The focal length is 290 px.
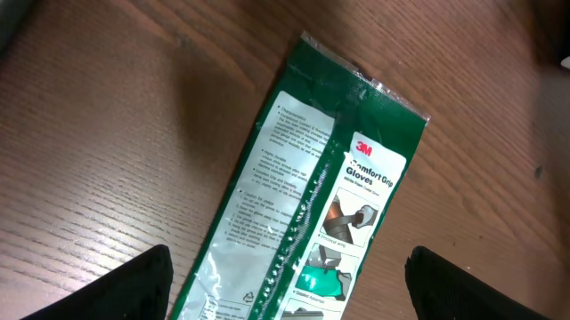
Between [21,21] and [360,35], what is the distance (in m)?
0.230

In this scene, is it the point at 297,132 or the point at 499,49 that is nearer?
the point at 297,132

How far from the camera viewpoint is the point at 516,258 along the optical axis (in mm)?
339

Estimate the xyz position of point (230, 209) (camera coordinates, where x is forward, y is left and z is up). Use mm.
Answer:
(215, 43, -36)

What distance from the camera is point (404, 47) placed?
0.849ft

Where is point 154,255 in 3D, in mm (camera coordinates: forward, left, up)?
(89, 41, -29)

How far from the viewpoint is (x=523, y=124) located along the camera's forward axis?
0.321m

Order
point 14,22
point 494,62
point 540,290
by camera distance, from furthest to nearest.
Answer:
point 540,290 > point 494,62 > point 14,22

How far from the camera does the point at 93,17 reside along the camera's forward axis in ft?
0.590

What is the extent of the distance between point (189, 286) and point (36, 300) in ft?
0.306

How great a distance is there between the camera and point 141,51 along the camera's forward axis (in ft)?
0.625

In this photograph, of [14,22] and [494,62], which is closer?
[14,22]

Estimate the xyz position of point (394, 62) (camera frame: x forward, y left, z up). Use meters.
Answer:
(0.256, -0.094, 0.087)

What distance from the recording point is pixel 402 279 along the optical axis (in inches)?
11.14

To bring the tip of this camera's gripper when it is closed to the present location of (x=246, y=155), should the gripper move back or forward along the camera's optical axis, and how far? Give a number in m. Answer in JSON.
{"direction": "forward", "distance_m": 0.123}

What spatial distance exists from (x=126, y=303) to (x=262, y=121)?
0.532 feet

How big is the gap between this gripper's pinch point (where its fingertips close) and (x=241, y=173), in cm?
12.8

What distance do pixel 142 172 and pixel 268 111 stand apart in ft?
0.325

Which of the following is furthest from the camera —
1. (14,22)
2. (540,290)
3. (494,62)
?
(540,290)

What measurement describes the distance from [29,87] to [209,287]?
0.569 ft

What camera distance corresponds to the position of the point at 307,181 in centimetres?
22.7

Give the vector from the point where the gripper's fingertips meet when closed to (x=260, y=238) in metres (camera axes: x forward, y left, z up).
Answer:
(0.125, 0.020, -0.026)

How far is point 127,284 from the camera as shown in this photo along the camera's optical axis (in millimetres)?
74

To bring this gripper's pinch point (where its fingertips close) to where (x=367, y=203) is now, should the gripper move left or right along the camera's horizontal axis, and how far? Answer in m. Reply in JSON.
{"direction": "right", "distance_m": 0.068}

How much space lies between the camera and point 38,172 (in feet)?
0.585

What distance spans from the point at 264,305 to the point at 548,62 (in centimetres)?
39.9

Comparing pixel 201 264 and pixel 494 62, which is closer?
pixel 201 264
